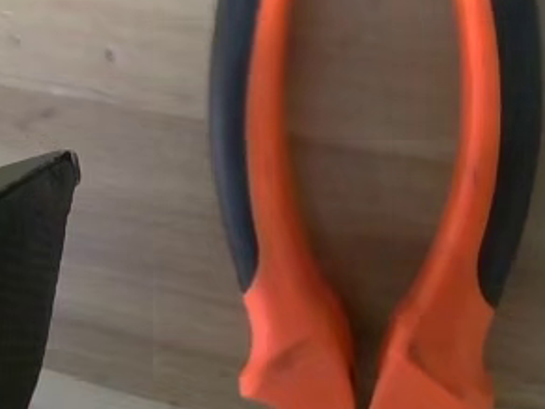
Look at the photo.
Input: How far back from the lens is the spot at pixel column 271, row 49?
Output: The depth is 5.0 inches.
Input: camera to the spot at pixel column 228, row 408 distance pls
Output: Approximately 6.3 inches.
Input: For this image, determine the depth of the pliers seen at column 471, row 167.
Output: Around 4.8 inches.
